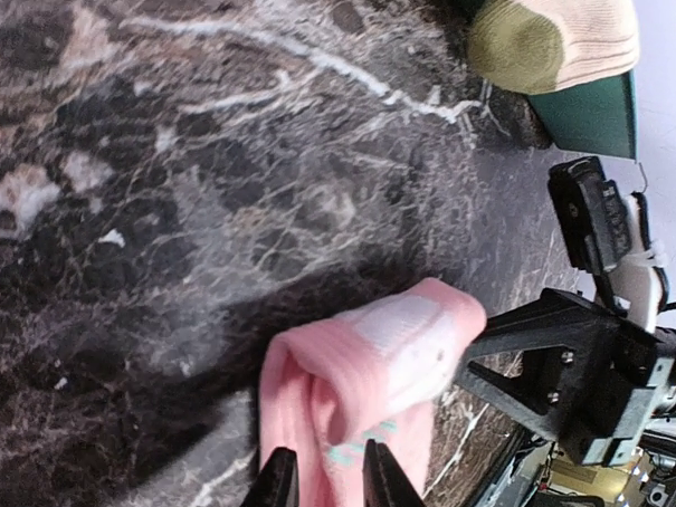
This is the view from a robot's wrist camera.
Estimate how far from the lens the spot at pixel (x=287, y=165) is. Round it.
~11 centimeters
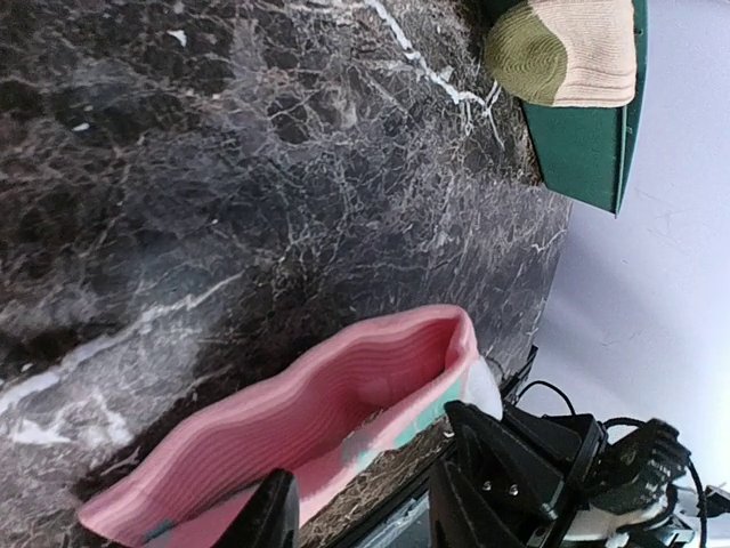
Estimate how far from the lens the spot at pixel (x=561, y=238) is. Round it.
~53 centimeters
